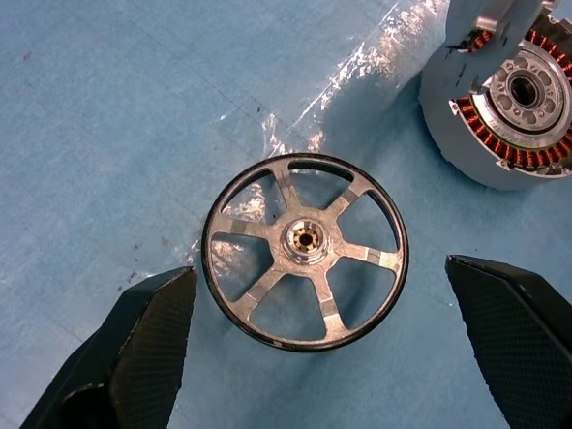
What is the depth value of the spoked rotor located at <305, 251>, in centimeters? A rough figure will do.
Roughly 15 cm from the viewpoint.
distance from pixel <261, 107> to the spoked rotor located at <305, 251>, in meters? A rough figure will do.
It's about 0.09 m.
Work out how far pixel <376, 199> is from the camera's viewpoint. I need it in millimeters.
Roughly 166 mm from the viewpoint.
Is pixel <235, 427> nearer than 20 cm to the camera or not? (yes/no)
yes
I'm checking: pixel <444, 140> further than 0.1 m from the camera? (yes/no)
yes
